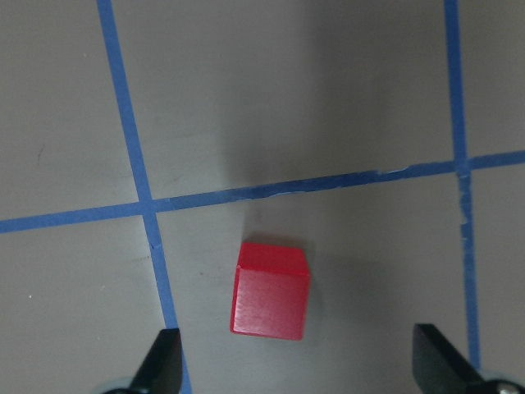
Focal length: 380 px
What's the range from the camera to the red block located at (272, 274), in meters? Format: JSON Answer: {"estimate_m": 0.244}
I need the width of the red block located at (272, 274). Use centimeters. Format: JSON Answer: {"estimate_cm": 4.8}
